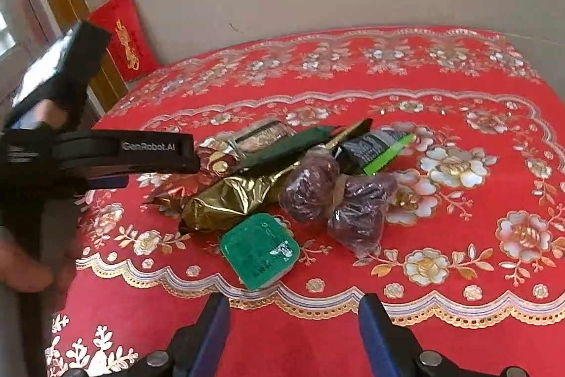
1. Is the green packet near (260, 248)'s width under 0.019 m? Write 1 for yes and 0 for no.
0
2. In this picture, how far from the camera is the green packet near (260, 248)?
0.201 m
